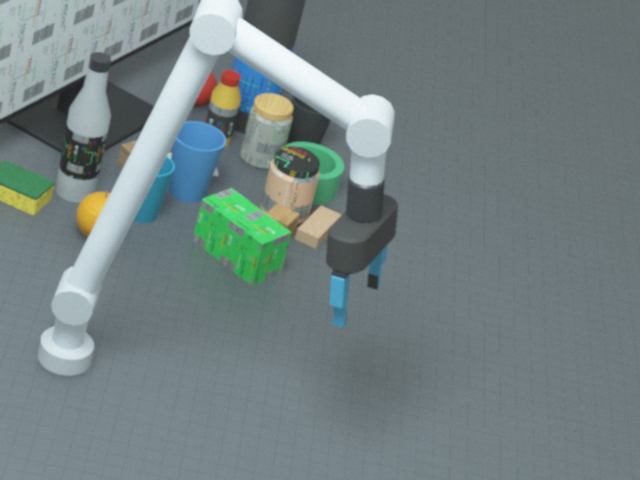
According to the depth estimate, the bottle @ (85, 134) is 2.80 meters from the camera.
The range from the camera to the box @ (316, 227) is 2.92 meters.
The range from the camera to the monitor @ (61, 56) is 2.91 meters.
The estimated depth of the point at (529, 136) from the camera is 3.34 meters.
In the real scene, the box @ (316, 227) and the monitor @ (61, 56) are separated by 0.46 meters, point to point.
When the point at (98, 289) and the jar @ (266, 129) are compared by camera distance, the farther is the jar @ (266, 129).
